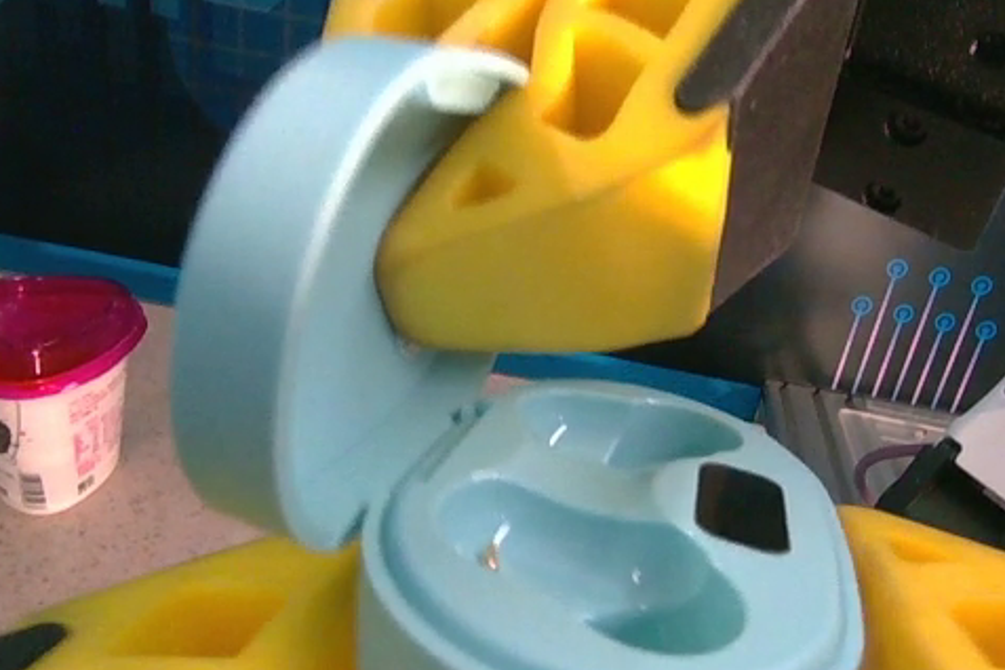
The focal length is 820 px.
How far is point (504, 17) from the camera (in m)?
0.087
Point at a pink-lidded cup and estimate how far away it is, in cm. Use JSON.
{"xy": [34, 350], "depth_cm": 40.6}
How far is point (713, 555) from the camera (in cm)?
7.1
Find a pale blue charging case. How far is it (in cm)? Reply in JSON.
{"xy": [605, 572], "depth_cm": 7.3}
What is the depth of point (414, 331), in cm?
8.3
